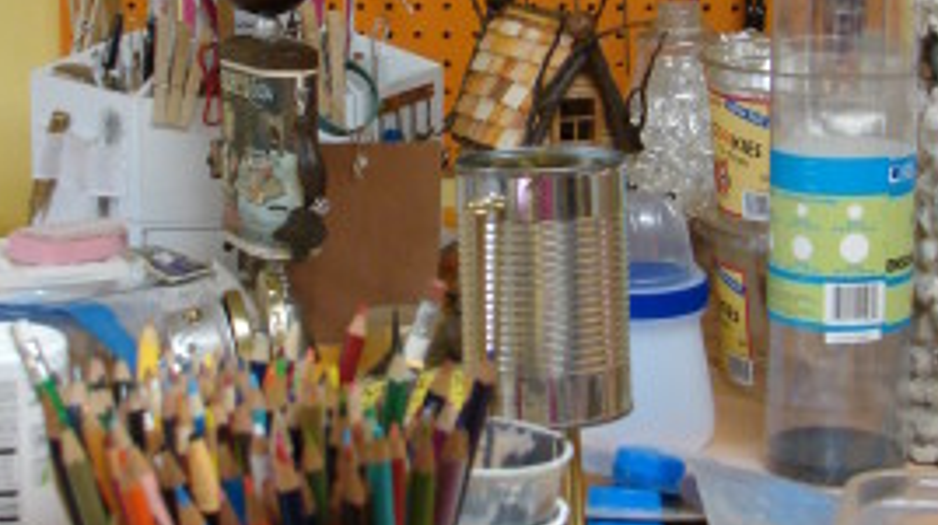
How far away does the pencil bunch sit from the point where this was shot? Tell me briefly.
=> That's 1.22 m.
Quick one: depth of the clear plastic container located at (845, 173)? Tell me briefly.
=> Roughly 1.66 m.
